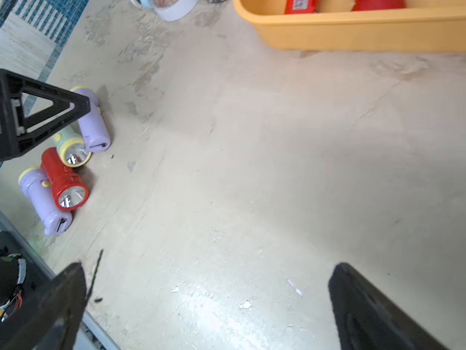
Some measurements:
For alignment with the lavender flashlight @ x=34, y=182, the direction of travel is left.
Compared with the fingertips, the red flashlight @ x=69, y=188 sits off to the side by 20.7cm left.
Depth-wise, along the approach, the red flashlight @ x=69, y=188 lies in front of the fingers by 23.6cm.
